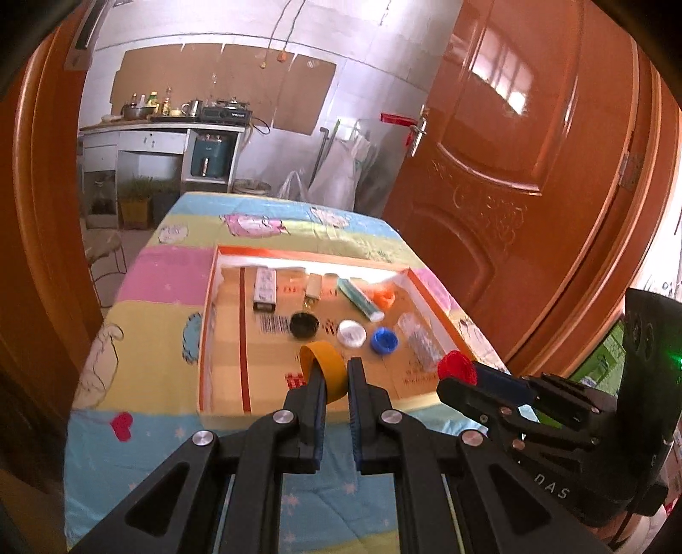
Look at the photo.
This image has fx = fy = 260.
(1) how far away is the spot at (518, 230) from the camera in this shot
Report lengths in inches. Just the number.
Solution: 21.7
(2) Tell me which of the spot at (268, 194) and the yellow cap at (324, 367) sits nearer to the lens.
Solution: yellow cap at (324, 367)
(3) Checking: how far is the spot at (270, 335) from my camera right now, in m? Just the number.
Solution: 0.257
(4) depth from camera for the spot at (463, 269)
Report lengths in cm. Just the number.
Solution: 74.2
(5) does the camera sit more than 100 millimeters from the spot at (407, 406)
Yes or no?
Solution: Yes.
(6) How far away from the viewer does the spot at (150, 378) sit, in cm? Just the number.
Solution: 17.6
